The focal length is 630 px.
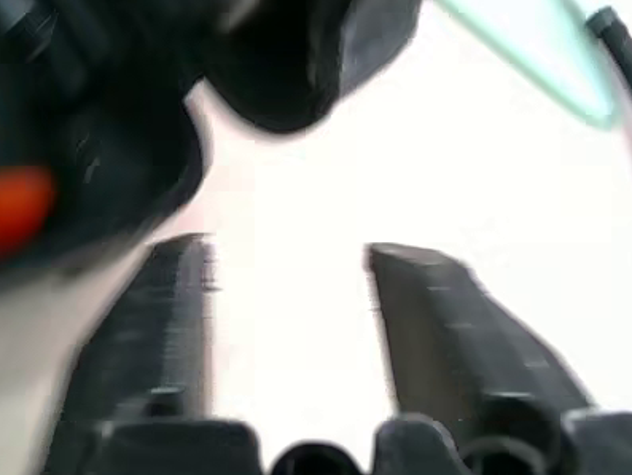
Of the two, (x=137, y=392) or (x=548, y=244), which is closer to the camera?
(x=137, y=392)

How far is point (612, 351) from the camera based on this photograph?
11.60 inches

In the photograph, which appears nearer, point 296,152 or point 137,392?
point 137,392

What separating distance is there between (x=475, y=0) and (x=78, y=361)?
1.416 ft

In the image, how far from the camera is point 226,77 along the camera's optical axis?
12.3 centimetres

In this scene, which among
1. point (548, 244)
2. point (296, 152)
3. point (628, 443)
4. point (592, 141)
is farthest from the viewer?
point (592, 141)

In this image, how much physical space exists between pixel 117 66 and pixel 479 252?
180 mm

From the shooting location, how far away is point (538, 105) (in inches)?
16.14

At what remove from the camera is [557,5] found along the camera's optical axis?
55.5 centimetres

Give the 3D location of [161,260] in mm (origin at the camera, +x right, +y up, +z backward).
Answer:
(-26, -4, -106)

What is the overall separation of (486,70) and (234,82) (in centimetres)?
29.8

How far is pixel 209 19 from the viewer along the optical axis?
122mm

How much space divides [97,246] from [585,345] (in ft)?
0.736

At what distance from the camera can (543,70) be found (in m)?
0.445

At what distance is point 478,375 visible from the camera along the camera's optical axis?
0.077 m

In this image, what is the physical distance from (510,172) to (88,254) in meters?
0.253

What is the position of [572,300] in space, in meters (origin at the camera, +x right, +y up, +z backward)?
(0.114, -0.028, -0.297)

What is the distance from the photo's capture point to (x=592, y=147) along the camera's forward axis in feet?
1.421

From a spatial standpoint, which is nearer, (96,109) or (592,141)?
(96,109)

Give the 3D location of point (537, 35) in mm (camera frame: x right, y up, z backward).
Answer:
(159, 146, -475)

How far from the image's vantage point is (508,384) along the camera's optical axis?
0.249 ft

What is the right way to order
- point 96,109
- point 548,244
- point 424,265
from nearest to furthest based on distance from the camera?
point 424,265 < point 96,109 < point 548,244

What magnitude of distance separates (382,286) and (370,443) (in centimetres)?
6.8
